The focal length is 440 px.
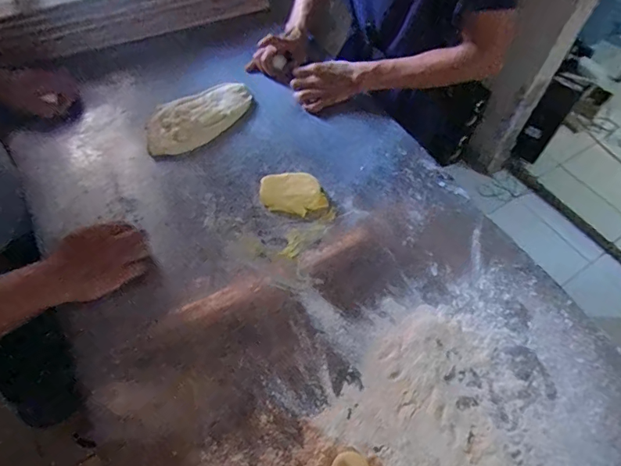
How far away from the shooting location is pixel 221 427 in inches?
20.10

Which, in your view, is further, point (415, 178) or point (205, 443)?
point (415, 178)

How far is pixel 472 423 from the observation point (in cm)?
53.2

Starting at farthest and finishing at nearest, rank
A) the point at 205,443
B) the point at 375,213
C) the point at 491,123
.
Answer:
the point at 491,123, the point at 375,213, the point at 205,443

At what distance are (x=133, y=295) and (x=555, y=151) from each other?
2243 millimetres

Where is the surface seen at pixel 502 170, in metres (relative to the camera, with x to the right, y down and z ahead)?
(0.901, -0.292, 2.062)

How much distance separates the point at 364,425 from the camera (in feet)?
1.702

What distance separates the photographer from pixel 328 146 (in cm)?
78.9

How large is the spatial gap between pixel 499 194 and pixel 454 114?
40.8 centimetres

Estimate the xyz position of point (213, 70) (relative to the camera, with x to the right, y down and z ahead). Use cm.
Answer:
(-25.5, -42.9, 116.1)

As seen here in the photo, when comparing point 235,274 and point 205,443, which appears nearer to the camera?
point 205,443

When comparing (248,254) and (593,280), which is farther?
(593,280)

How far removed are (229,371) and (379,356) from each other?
0.631 feet

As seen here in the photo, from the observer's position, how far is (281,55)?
89.2 cm

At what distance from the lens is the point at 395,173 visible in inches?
29.61

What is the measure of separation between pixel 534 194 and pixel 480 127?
445mm

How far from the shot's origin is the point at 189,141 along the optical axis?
760 millimetres

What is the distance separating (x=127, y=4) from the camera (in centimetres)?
91.2

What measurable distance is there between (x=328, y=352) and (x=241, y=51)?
91.9 cm

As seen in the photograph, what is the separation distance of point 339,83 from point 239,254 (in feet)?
1.294

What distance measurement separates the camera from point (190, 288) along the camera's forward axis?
0.606 meters

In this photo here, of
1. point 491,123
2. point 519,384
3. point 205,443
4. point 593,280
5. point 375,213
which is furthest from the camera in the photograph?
point 491,123

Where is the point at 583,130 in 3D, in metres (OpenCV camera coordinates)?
(1.432, -0.539, 2.301)
